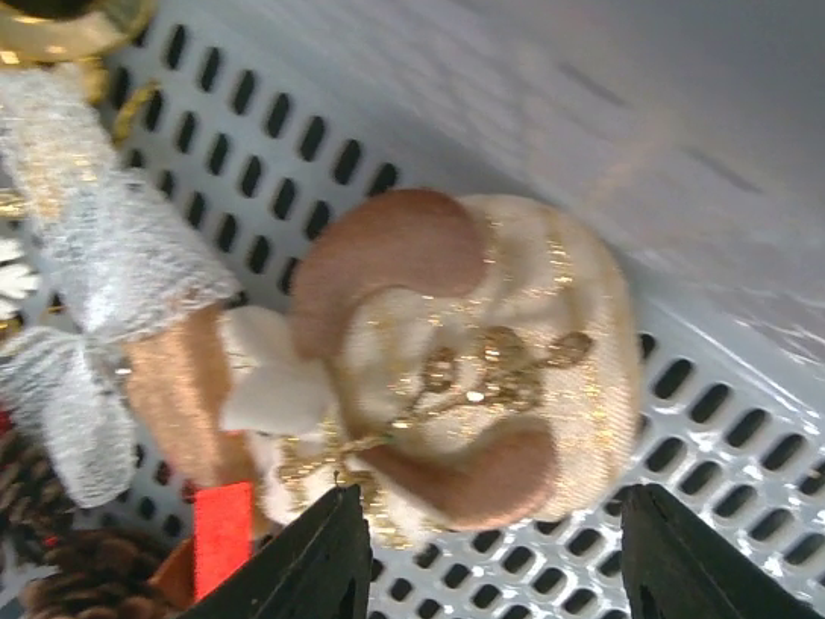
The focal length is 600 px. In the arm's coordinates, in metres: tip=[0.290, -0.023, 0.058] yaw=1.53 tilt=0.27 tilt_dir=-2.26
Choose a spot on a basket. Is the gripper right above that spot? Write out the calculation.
Basket: at (278, 122)
Going straight down, the gripper lands at: (514, 463)
Gap right in the image ~ -0.051 m
Gap up in the image ~ 0.062 m
Image right, in the arm's axes = (cos(yaw), sin(yaw)) = (cos(1.53), sin(1.53)) = (0.041, 0.999)
Image up, in the arm's axes = (-sin(yaw), cos(yaw)) = (-0.999, 0.041)
Move = gap right * image right + gap up * image up = -0.051 * (0.041, 0.999) + 0.062 * (-0.999, 0.041) = (-0.064, -0.048) m
New position = tip + move = (0.290, -0.023) + (-0.064, -0.048) = (0.226, -0.071) m
Length of the move = sqrt((-0.064)**2 + (-0.048)**2) = 0.080 m
Lined up (within 0.02 m)? 0.080 >= 0.02, so no
